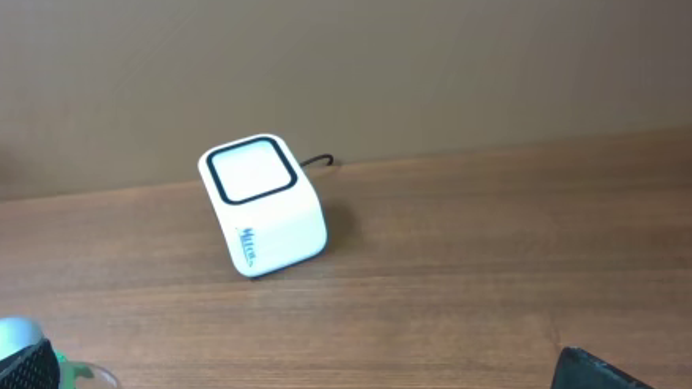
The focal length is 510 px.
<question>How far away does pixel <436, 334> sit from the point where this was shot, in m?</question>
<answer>Its depth is about 0.360 m.</answer>
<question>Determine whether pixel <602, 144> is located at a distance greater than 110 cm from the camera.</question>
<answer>No</answer>
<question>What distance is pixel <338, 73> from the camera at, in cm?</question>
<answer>Roughly 58.6 cm from the viewpoint.</answer>
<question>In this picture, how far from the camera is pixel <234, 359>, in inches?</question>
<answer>I'd estimate 14.4 in.</answer>
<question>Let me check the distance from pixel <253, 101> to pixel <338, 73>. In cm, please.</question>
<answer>~11.0 cm</answer>
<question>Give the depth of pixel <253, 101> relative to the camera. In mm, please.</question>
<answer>Estimated at 612 mm.</answer>
